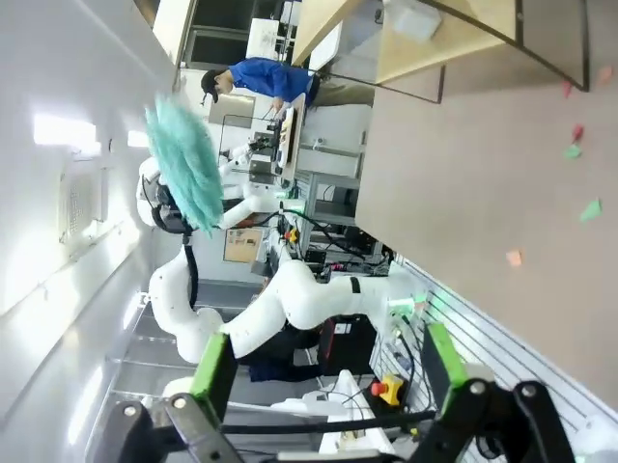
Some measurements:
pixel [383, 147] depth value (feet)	3.2
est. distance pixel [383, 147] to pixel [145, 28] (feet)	12.4
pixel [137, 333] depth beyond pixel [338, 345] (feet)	5.6
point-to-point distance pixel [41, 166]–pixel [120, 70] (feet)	5.4
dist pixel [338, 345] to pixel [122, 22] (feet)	11.5
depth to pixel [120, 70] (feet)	9.3
